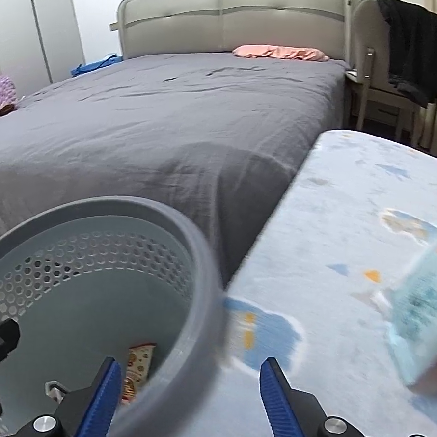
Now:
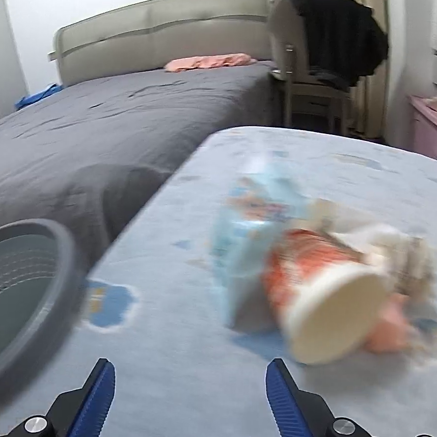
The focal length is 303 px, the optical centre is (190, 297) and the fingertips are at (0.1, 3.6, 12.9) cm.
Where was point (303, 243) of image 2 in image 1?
out of view
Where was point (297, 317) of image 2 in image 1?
out of view
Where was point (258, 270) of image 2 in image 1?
out of view
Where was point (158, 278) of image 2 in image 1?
[321, 311]
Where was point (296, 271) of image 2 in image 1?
out of view
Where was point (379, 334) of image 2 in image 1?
out of view
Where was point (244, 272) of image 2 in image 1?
out of view
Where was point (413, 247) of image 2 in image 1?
out of view
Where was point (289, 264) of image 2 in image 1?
out of view
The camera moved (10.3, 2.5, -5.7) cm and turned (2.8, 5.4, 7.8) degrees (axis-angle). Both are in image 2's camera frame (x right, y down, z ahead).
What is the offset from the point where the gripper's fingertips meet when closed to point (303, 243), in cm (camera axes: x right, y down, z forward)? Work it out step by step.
Same point in image 1: out of view, so can't triangulate
Depth by eye ~ 18.2 cm
Right of the camera ~ 7.2 cm
Down from the camera ~ -3.4 cm
From the fingertips = (right, down, depth) - fingertips = (7.2, -3.4, 18.2) - (0.1, 3.6, 12.9) = (7.1, -7.0, 5.3) cm
If I closed now, would that point be between the fingertips? no
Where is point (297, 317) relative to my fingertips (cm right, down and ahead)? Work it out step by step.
Same point in image 1: out of view, so can't triangulate
Depth by eye ~ 15.6 cm
Right of the camera ~ 5.8 cm
Down from the camera ~ 1.1 cm
From the fingertips = (right, down, depth) - fingertips = (5.8, 1.1, 15.6) - (0.1, 3.6, 12.9) = (5.7, -2.5, 2.7) cm
If I closed now, would that point be between the fingertips? no
